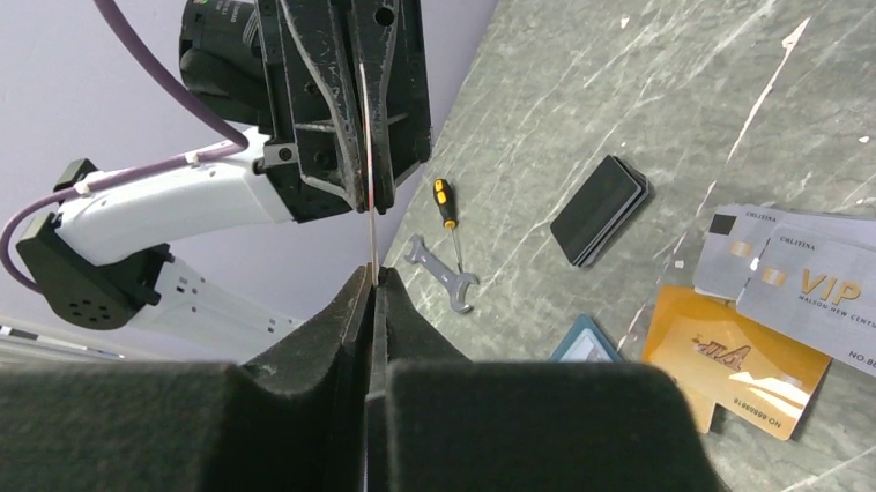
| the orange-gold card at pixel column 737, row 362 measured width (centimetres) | 5.1 |
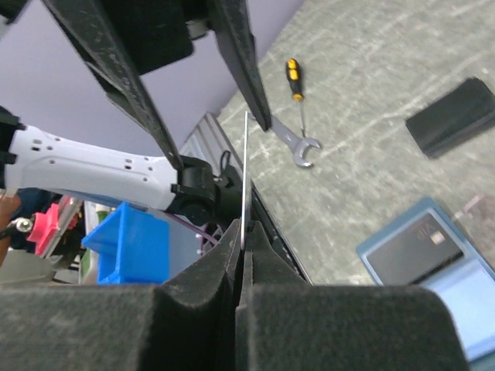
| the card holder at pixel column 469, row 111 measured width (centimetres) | 5.9 |
